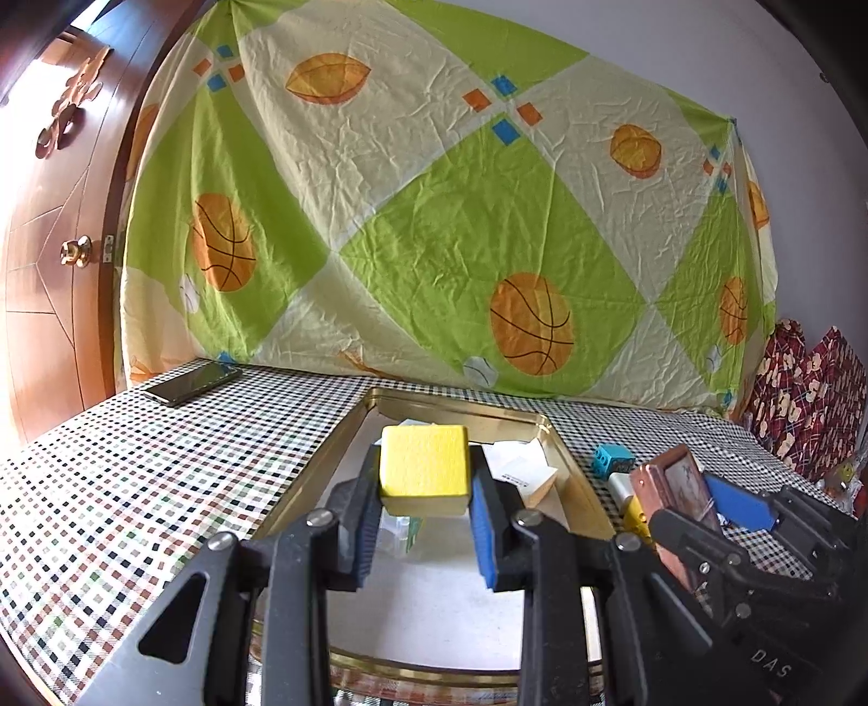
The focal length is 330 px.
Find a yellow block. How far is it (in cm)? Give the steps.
Location: (423, 461)
Opposite edges: (379, 472), (469, 470)
Size in pixels = √((469 - 379)² + (472 - 470)²) = 90 px
Actual size ≈ 2.8 cm
Distance = focal length · actual size / size in pixels = 330 · 2.8 / 90 = 10.3 cm
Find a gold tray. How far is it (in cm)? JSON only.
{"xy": [486, 422], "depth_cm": 35.3}
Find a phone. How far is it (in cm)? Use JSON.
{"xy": [182, 388], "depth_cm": 36.0}
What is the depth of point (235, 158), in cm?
39.0
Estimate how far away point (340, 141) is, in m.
0.400
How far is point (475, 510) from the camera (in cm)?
9.1
